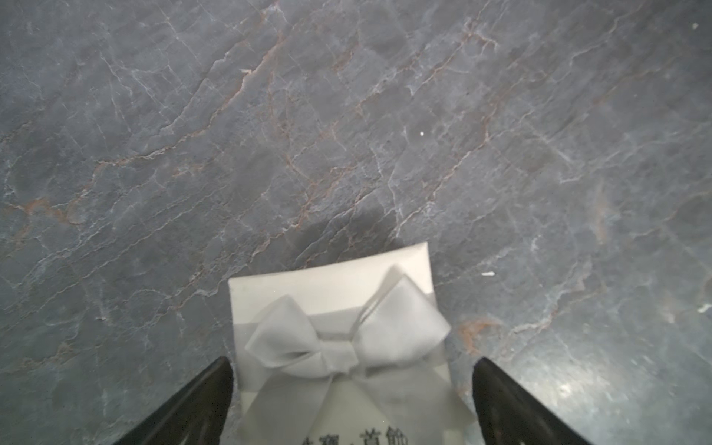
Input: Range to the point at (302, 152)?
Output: Around 13.5 cm.
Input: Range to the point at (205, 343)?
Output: Around 12.8 cm.
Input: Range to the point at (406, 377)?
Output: Around 7.7 cm.
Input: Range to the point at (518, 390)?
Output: Around 7.5 cm.
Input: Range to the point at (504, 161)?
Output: Around 12.2 cm.
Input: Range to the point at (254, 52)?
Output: Around 14.6 cm.
